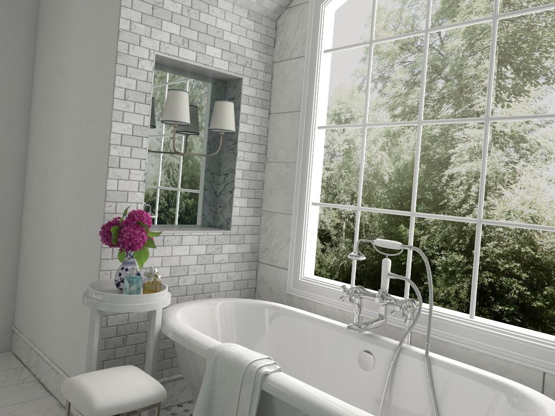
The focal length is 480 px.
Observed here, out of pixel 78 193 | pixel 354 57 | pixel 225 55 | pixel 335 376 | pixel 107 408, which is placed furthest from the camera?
pixel 354 57

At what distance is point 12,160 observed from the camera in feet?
12.6

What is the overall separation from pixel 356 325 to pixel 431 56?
22.8 feet

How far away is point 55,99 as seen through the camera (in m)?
3.49

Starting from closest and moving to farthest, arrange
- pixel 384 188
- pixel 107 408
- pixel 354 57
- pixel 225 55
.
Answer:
pixel 107 408, pixel 225 55, pixel 384 188, pixel 354 57

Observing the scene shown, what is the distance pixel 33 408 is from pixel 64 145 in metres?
1.70

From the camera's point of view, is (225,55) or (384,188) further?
(384,188)

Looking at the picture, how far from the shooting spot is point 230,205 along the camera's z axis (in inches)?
135

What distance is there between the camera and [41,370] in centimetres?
338

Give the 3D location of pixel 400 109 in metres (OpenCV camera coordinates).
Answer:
(2.23, -1.42, 8.68)

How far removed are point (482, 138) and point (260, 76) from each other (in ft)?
17.3

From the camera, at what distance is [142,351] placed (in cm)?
299

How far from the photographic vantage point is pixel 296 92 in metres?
3.40

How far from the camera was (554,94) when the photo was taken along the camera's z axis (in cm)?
685

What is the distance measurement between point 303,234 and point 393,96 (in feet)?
20.3

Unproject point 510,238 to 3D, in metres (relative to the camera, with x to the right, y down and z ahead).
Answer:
(3.48, 0.76, 7.18)

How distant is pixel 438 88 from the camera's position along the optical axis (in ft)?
26.8

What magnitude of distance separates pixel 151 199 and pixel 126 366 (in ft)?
3.92

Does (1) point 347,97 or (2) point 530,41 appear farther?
(1) point 347,97

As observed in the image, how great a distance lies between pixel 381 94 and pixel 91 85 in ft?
22.4

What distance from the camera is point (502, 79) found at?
740 cm

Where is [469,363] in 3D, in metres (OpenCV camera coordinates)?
(0.96, 0.88, 2.40)

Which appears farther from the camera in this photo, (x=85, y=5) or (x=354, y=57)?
(x=354, y=57)
